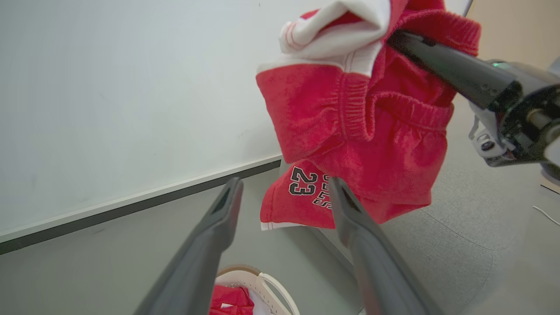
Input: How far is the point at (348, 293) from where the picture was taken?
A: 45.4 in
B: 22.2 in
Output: B
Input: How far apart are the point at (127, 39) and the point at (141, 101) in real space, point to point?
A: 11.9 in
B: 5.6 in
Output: B
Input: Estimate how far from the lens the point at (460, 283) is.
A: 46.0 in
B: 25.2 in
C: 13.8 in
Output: C
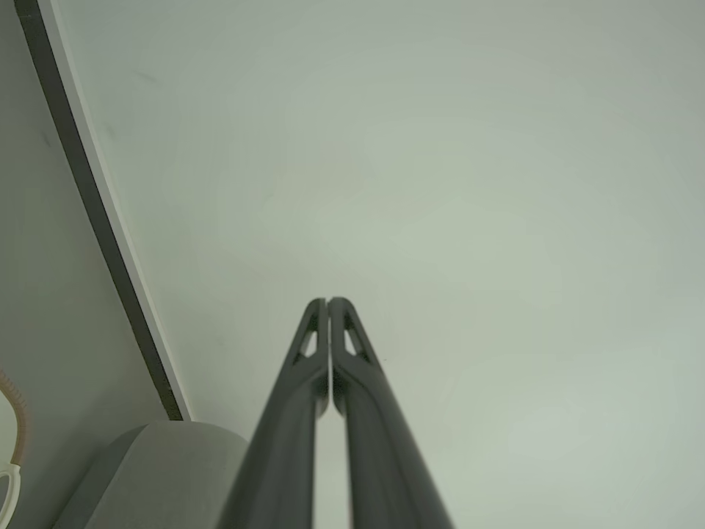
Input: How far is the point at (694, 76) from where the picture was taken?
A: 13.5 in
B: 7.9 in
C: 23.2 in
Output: C
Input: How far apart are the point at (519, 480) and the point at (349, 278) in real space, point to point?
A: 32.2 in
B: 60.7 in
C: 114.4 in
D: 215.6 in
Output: A
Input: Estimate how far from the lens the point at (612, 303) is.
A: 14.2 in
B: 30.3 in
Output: B
